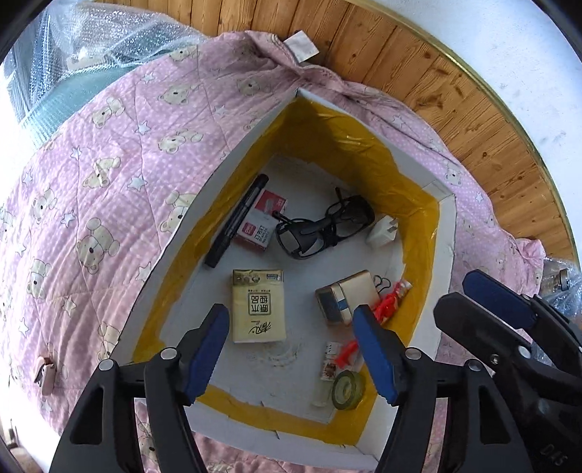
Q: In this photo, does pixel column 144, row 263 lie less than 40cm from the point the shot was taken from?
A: yep
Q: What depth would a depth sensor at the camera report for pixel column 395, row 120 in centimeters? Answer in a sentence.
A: From the lens, pixel column 395, row 120 is about 39.4cm away.
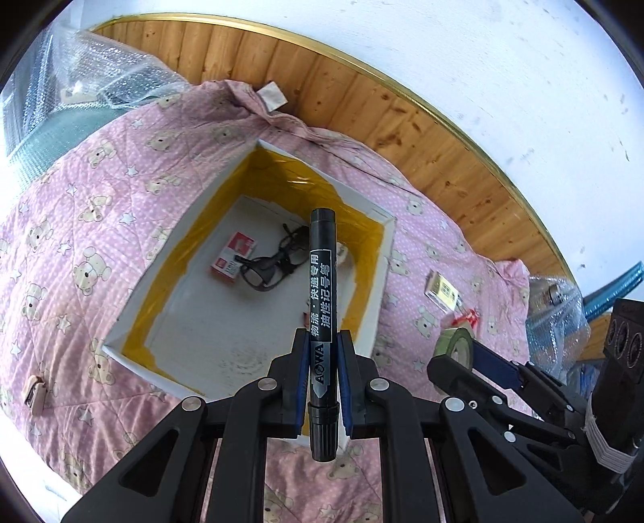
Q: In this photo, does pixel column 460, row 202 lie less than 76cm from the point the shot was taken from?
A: yep
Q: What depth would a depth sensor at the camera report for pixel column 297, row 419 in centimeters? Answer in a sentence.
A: From the lens, pixel column 297, row 419 is about 6.7cm away.
